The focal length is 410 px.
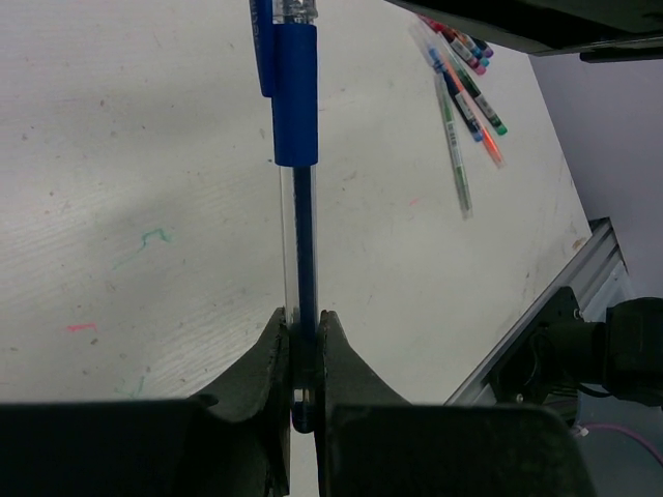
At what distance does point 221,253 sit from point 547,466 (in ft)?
0.806

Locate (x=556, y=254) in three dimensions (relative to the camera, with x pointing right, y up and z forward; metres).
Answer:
(0.286, -0.003, 0.524)

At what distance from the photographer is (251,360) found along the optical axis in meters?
0.098

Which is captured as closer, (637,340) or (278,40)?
(278,40)

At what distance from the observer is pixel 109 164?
22.8 cm

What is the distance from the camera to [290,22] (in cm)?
8.2

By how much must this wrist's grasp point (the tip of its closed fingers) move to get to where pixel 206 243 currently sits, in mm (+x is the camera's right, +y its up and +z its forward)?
(-75, 29, 106)

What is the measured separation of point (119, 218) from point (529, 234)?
1.456 ft

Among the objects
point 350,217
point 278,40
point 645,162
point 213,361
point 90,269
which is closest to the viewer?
point 278,40

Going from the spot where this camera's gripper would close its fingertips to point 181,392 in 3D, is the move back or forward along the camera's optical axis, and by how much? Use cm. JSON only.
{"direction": "forward", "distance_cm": 8.4}

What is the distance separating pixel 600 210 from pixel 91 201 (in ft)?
2.233

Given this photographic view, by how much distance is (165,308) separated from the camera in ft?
0.767

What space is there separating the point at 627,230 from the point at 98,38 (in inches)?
27.60

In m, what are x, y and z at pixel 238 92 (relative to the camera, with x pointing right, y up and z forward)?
(-0.070, 0.112, 0.284)

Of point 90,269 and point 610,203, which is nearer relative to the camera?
point 90,269

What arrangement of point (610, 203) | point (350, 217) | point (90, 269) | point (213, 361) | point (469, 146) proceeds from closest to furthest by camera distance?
1. point (90, 269)
2. point (213, 361)
3. point (350, 217)
4. point (469, 146)
5. point (610, 203)

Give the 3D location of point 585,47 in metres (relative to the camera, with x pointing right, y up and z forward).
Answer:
(0.065, 0.054, 0.104)

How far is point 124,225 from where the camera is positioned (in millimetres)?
228

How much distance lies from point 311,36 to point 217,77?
219 mm

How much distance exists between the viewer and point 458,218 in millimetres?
410

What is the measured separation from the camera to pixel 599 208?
62.5 cm

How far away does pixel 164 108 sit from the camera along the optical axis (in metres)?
0.251

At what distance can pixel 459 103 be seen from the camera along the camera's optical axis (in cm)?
43.4

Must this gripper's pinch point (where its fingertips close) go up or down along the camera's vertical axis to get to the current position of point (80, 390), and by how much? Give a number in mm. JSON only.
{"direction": "down", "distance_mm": 47}

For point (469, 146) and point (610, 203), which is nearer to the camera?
point (469, 146)

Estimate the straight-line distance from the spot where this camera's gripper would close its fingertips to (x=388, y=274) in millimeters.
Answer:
201

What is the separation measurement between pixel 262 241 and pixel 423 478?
0.836 feet
